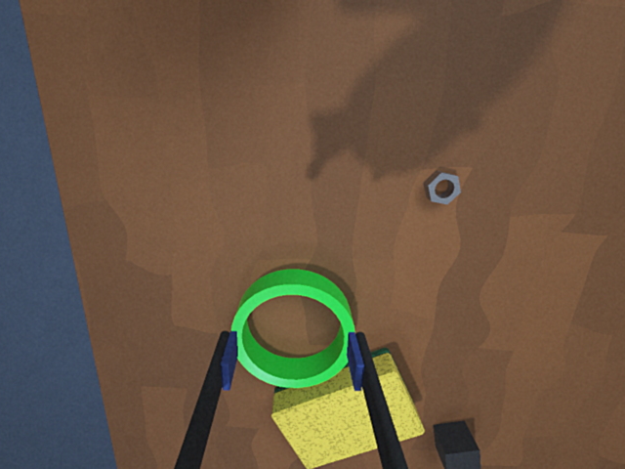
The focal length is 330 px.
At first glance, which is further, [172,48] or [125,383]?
[125,383]

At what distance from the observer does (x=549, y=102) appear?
0.213 m

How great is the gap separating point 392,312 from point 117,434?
28.5cm

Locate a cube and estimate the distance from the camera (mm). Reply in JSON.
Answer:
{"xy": [456, 446], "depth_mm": 285}

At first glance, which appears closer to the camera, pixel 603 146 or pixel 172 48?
pixel 172 48

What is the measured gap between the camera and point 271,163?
0.725ft

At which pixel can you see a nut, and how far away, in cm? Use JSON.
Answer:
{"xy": [447, 192], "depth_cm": 22.7}

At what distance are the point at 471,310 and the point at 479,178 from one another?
104 mm

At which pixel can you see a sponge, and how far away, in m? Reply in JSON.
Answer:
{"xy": [342, 414], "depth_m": 0.259}

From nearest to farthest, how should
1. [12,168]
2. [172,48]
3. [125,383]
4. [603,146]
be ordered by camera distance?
[172,48] → [603,146] → [125,383] → [12,168]

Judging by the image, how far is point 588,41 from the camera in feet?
0.665

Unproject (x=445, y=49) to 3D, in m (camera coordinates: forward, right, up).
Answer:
(0.201, 0.079, 0.111)

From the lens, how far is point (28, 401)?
3.679ft

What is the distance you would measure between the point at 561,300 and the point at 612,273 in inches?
1.54

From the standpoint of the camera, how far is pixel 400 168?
0.738 feet

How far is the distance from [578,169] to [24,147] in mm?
1128

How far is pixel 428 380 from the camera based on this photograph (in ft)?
0.945

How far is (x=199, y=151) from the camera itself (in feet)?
0.711

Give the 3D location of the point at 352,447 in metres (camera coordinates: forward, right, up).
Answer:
(0.272, 0.031, -0.174)

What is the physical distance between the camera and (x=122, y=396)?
0.288 meters
